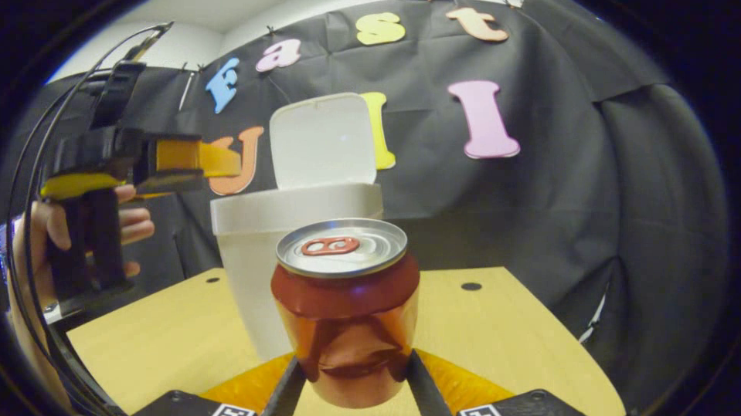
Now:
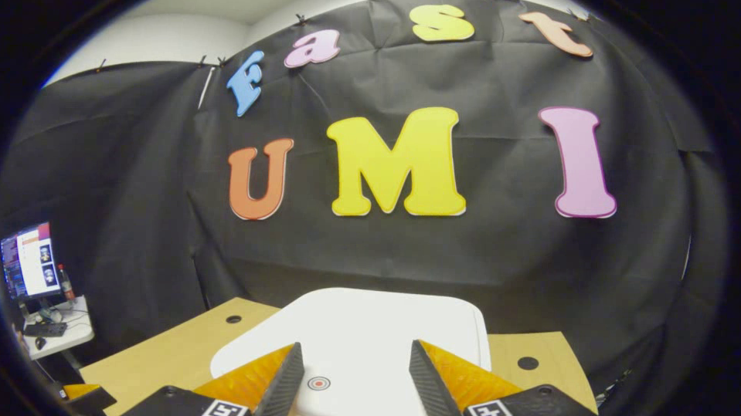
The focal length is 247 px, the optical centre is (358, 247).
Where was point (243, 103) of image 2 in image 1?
[221, 101]
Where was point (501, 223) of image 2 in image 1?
[423, 169]
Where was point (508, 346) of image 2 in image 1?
[449, 275]
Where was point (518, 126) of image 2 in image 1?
[434, 99]
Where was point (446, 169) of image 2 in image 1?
[378, 136]
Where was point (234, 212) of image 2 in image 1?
[213, 190]
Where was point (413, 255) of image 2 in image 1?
hidden
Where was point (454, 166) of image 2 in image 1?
[384, 133]
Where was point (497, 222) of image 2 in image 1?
[419, 169]
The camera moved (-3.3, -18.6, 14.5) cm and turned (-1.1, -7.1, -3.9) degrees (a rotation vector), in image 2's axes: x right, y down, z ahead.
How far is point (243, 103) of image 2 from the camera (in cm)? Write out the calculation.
Match in image 1: (221, 101)
Lens distortion: too large to triangulate
Estimated depth ≈ 73.9 cm
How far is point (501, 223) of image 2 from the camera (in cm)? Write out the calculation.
Match in image 1: (423, 169)
Lens distortion: too large to triangulate
Estimated depth ≈ 46.9 cm
